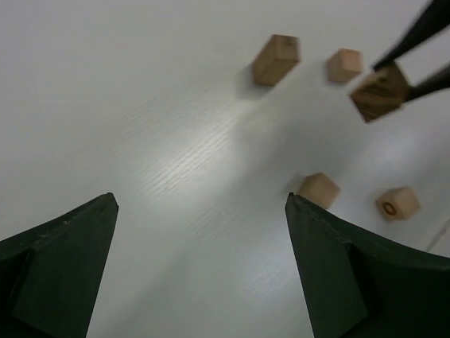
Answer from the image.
Q: If the goal is to get the plain cube @ (382, 92) nearer the photo's vertical midline, should I tap its right or left side?
A: right
Q: Would the lens need a shorter focus distance for the wood block @ (397, 203) than for the plain cube @ (382, 92)?
A: no
Q: If the wood cube @ (278, 56) tows the wood block @ (397, 203) behind it, which way is the pair heading in the image, right or left?
A: left
Q: Which image half, left or right, should the arm drop a lid in so it is on the other side from the wood block @ (397, 203)?
A: left
Q: If the gripper swept sideways toward the wood cube @ (278, 56), which of its sides, left or right, would the gripper reach first, as seen from the camera?
A: left
Q: After a vertical flip (top swapped with bottom), which half of the image would the plain cube @ (382, 92) be in, right or left?
A: right
